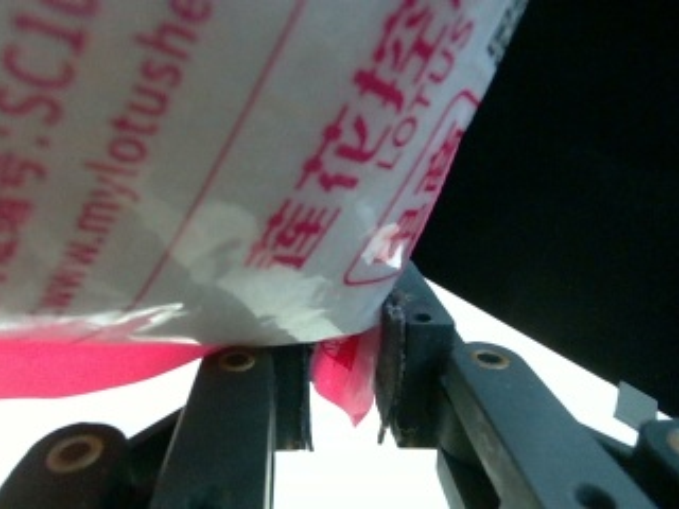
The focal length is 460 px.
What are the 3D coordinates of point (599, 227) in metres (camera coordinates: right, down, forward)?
(0.147, -0.015, 0.276)

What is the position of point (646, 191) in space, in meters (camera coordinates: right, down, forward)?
(0.164, -0.034, 0.263)

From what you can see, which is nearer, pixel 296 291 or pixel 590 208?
pixel 296 291

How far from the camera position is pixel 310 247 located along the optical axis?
6.4 centimetres

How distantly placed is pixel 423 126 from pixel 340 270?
24mm

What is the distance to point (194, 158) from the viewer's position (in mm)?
49

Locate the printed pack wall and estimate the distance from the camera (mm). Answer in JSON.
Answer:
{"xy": [166, 160], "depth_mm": 48}

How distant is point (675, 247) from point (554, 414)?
10.08 inches

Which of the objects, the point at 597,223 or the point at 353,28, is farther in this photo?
the point at 597,223

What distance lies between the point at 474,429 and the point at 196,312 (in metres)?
0.042

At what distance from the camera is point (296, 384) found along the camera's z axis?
0.081 m

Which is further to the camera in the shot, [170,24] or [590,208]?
[590,208]

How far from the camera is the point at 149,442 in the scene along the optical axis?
62 mm

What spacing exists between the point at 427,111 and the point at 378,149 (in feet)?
0.033

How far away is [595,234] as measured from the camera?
27.8 centimetres

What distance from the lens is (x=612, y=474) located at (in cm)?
5.3

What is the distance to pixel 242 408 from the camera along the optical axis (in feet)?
0.204

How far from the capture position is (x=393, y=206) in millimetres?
67
